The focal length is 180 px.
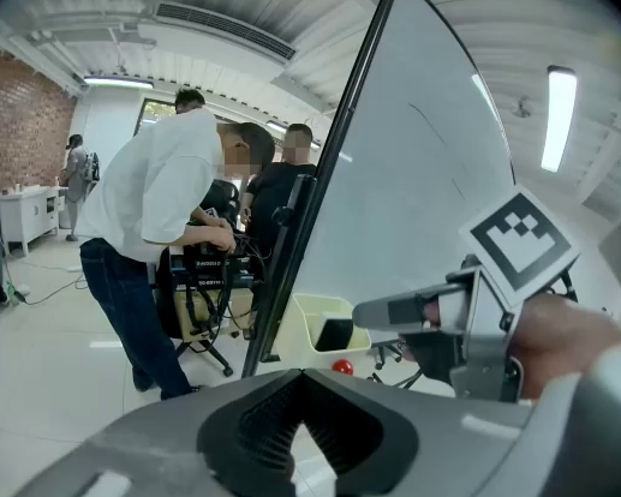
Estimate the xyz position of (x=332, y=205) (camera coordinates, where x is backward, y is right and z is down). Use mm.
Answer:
(-260, 31, -61)

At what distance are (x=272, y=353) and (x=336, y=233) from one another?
0.238 meters

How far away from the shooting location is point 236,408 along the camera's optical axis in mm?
49

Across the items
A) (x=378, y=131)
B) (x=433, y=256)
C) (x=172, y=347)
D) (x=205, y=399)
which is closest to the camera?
(x=205, y=399)

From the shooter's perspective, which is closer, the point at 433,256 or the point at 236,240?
the point at 433,256

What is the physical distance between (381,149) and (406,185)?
89 mm

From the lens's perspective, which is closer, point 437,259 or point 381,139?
point 381,139

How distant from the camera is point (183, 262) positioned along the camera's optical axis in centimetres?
61.4

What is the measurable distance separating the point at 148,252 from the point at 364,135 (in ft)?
2.038

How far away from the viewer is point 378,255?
0.340m

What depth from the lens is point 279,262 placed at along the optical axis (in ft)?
0.840

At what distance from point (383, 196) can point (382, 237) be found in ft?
0.242

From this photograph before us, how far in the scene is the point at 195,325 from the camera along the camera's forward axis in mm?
612

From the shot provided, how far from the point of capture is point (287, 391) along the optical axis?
75 millimetres

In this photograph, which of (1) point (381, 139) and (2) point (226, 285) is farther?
(2) point (226, 285)

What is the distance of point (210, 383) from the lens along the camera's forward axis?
33.53 inches

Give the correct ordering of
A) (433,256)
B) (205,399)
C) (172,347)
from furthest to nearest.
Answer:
(172,347) → (433,256) → (205,399)

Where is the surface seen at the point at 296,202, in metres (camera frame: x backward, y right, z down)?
(-0.239, -0.018, -0.062)

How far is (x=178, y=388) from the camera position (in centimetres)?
57.2

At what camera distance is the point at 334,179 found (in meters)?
0.248

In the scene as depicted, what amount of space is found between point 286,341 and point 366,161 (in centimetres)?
30.6

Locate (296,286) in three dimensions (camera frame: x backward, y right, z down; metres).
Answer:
(-0.271, -0.022, 0.058)

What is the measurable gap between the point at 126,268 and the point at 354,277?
2.090ft
